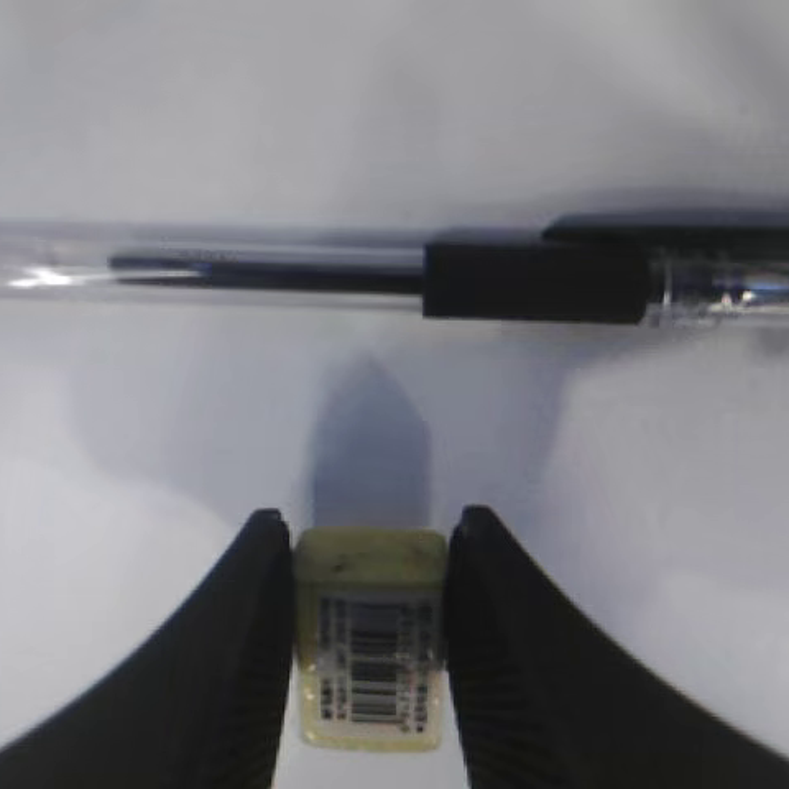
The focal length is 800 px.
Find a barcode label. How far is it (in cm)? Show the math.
Position in the image: (370, 659)
Edges: (316, 665), (438, 665)
Apparent size = 438 - 316 = 122 px
Actual size ≈ 1.7 cm
Depth = focal length × actual size / apparent size = 800 × 1.7 / 122 = 11.1 cm
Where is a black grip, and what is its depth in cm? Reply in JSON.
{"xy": [536, 283], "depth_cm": 10.8}
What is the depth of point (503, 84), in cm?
10.8
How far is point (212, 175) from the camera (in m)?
0.11
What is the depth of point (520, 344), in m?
0.12
